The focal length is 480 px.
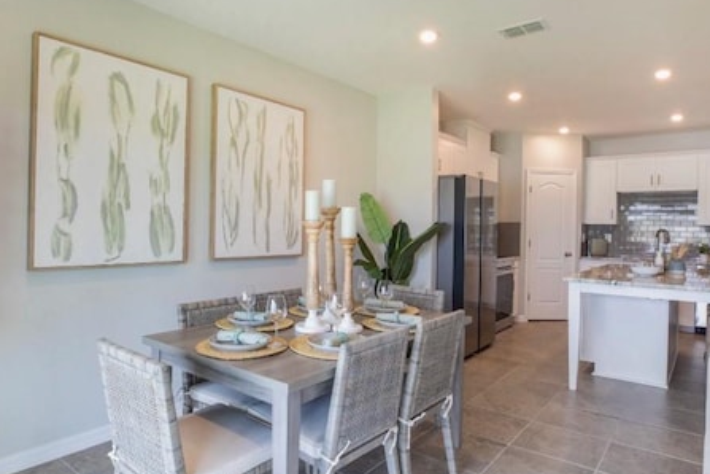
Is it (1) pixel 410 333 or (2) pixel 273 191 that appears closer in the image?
(1) pixel 410 333

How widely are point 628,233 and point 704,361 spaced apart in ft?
8.05

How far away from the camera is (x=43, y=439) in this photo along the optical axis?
2.51 meters

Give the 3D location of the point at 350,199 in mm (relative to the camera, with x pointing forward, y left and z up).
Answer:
(4558, 55, 358)

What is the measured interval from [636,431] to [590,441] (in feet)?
1.31

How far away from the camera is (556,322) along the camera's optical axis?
6.61 metres

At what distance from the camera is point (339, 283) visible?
14.1 feet

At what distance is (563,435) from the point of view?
10.3ft

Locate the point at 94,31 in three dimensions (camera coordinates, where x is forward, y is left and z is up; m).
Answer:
(2.63, 1.49, 1.18)

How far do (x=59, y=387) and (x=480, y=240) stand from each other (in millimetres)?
3830

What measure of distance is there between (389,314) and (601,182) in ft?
17.5

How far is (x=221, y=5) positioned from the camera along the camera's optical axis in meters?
2.87

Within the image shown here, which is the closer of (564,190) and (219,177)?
(219,177)

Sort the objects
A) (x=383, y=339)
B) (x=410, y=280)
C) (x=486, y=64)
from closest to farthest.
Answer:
(x=383, y=339)
(x=486, y=64)
(x=410, y=280)

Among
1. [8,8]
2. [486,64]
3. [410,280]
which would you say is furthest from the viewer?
[410,280]

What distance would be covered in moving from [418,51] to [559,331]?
4047 millimetres

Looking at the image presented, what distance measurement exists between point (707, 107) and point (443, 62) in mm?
3226

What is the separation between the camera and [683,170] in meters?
6.31

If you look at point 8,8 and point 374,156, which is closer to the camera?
point 8,8

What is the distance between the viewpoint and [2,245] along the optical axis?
2293mm

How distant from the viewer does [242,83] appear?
3.48 metres

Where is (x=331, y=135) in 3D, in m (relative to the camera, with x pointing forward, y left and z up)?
(4.31, 0.22, 0.91)

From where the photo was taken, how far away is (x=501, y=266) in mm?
5592
